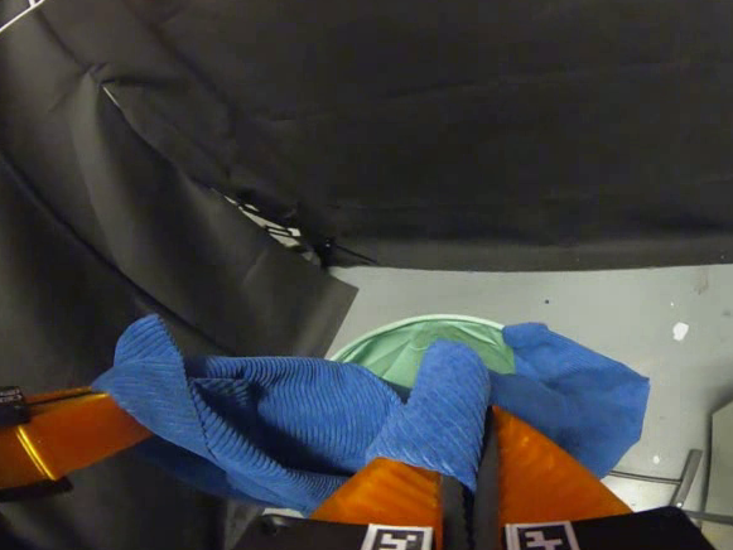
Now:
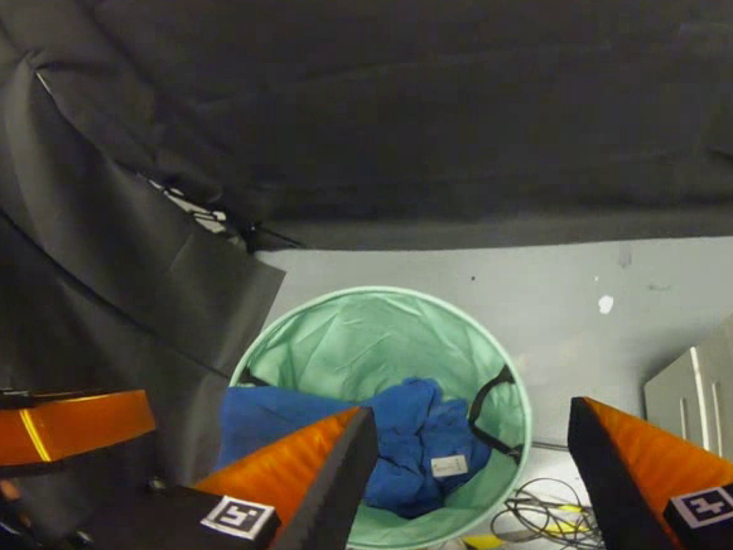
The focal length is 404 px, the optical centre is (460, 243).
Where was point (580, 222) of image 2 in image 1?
[659, 245]
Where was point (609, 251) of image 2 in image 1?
[687, 276]
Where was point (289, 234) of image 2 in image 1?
[363, 251]
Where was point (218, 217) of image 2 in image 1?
[293, 233]
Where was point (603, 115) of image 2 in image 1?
[682, 135]
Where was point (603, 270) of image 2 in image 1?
[680, 296]
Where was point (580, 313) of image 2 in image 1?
[654, 340]
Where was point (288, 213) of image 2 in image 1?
[363, 231]
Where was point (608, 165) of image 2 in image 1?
[687, 187]
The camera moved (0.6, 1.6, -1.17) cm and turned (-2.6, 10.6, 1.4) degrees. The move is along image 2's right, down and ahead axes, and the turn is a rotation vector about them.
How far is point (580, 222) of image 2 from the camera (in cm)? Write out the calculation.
Same point in image 1: (659, 245)
Lens distortion: too large to triangulate
Depth by eye ≈ 110.7 cm
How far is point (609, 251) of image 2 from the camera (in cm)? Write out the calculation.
Same point in image 1: (687, 276)
Lens distortion: too large to triangulate
Depth by eye ≈ 111.5 cm
